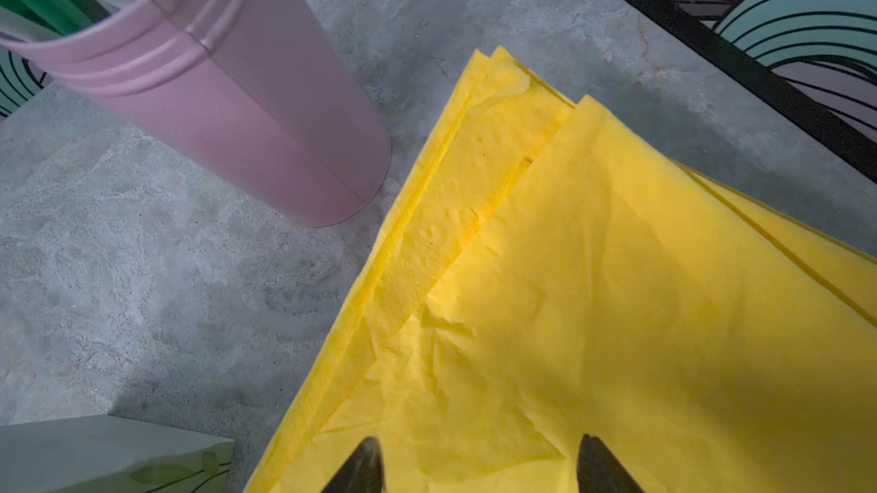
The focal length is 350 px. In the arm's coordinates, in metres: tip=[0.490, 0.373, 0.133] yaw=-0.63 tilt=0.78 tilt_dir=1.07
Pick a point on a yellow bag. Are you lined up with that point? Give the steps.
Yellow bag: pixel (573, 297)
Where the gripper would land if lowered straight down: (486, 433)
Offset right in the picture ≈ 0.037 m
Offset up in the picture ≈ 0.048 m
Picture right, in the arm's axes = (cos(yaw), sin(yaw)) = (cos(-0.63), sin(-0.63)) = (0.808, -0.589)
Picture up, in the arm's axes = (-sin(yaw), cos(yaw)) = (0.589, 0.808)
Move = offset right × picture right + offset up × picture up = 0.037 × (0.808, -0.589) + 0.048 × (0.589, 0.808) = (0.058, 0.017) m
New position = tip + move = (0.490, 0.373) + (0.058, 0.017) = (0.548, 0.390) m
Distance to move = √(0.058² + 0.017²) = 0.060 m
Lined up (within 0.02 m)? 0.060 ≥ 0.02, so no
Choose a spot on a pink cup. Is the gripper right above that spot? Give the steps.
Pink cup: pixel (214, 61)
Where the gripper would land if lowered straight down: (486, 433)
Offset right in the picture ≈ -0.099 m
Offset up in the picture ≈ 0.128 m
Picture right, in the arm's axes = (cos(yaw), sin(yaw)) = (cos(-0.63), sin(-0.63)) = (0.808, -0.589)
Picture up, in the arm's axes = (-sin(yaw), cos(yaw)) = (0.589, 0.808)
Move = offset right × picture right + offset up × picture up = -0.099 × (0.808, -0.589) + 0.128 × (0.589, 0.808) = (-0.005, 0.162) m
New position = tip + move = (0.490, 0.373) + (-0.005, 0.162) = (0.485, 0.535) m
Distance to move = √((-0.005)² + 0.162²) = 0.162 m
Lined up (within 0.02 m)? 0.162 ≥ 0.02, so no
